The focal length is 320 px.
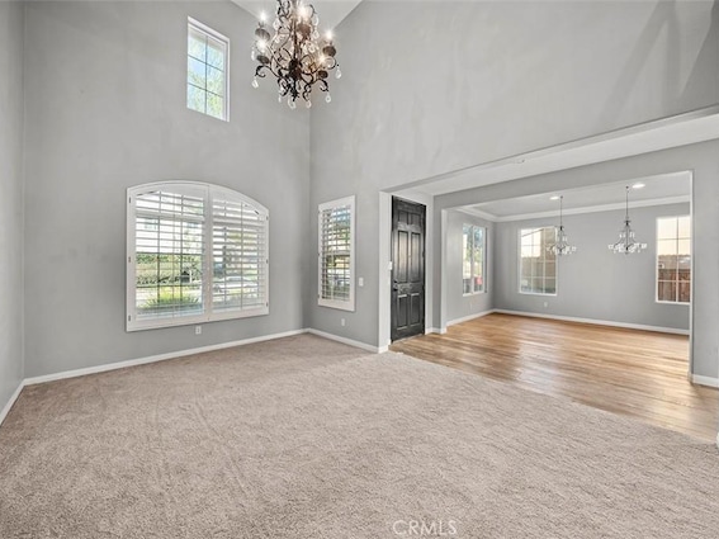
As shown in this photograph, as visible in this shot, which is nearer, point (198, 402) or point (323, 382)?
point (198, 402)

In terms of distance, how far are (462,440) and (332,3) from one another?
6510 mm

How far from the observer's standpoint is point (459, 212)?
7485 mm

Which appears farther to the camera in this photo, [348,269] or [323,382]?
[348,269]

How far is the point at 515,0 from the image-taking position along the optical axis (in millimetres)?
3266

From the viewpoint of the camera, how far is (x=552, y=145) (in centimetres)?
297

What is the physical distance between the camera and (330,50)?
2893mm

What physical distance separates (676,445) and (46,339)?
6.04m

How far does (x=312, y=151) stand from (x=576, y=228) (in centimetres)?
673

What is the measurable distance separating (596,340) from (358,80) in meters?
6.24

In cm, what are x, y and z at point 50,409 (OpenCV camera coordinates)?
(-281, 127, 288)

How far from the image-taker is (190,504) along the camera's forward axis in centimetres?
174

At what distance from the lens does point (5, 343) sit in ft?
9.29

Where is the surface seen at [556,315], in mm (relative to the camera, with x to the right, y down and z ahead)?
(5151, 1199, 8224)

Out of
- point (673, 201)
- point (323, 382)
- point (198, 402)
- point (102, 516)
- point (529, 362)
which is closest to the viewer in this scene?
point (102, 516)

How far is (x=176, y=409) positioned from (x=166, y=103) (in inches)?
159

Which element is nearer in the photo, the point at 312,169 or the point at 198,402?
the point at 198,402

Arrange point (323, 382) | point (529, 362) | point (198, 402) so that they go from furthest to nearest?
point (529, 362), point (323, 382), point (198, 402)

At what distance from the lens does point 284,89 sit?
3.14 m

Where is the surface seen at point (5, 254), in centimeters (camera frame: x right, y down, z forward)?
(-318, -14, 285)

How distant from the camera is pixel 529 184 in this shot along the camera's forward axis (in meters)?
5.01

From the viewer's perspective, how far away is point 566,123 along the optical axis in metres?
2.90

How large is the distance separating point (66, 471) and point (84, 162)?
343cm
